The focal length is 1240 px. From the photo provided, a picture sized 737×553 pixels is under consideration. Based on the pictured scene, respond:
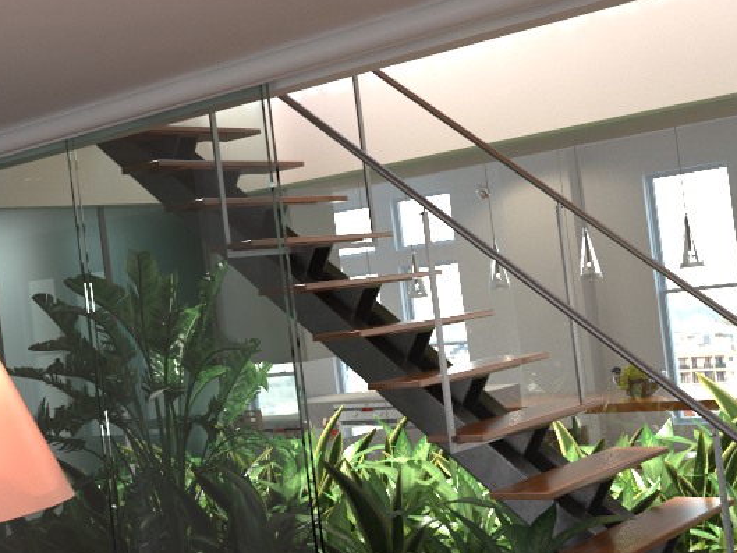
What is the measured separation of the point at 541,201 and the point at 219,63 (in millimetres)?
2669

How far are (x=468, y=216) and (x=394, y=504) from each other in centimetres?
211

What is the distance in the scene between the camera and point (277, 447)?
12.2 ft

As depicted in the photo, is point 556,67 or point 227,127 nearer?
point 227,127

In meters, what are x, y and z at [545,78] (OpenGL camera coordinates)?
(0.81, 0.91, -5.71)

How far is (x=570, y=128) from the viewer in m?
5.75

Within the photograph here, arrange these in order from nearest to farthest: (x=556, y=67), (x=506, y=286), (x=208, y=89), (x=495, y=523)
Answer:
(x=208, y=89) < (x=495, y=523) < (x=556, y=67) < (x=506, y=286)

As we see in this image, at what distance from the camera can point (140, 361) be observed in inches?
160

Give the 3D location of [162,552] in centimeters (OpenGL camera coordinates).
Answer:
(-68, -91, -407)

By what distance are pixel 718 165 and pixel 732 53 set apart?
1.61 feet

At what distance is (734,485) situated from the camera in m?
4.72

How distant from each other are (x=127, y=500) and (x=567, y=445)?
2.14 metres

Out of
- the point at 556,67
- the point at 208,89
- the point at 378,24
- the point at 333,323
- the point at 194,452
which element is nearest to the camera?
the point at 378,24

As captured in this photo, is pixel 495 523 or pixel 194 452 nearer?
pixel 194 452

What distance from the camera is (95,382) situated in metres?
4.23

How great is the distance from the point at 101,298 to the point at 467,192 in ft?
8.19

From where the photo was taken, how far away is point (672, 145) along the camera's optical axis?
5.51 meters

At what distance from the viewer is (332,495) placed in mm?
5567

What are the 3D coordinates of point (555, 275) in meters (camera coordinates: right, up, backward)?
(0.88, 0.01, -5.91)

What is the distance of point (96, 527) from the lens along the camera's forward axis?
14.0ft

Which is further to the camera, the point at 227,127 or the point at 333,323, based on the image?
the point at 333,323

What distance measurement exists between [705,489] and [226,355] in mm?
1944

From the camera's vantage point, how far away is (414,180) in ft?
20.9
